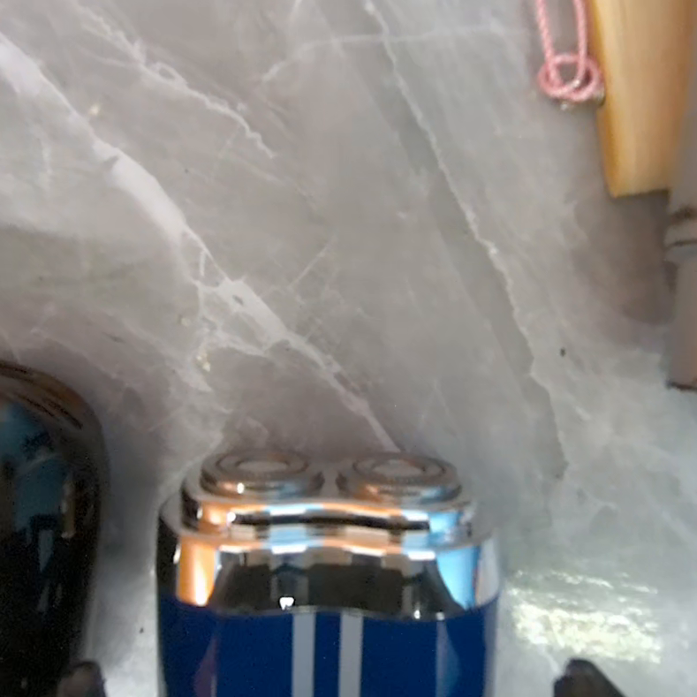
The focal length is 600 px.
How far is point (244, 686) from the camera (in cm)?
8.8
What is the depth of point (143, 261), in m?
0.117
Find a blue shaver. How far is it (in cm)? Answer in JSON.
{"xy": [325, 568], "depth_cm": 8.7}
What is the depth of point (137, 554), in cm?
11.9
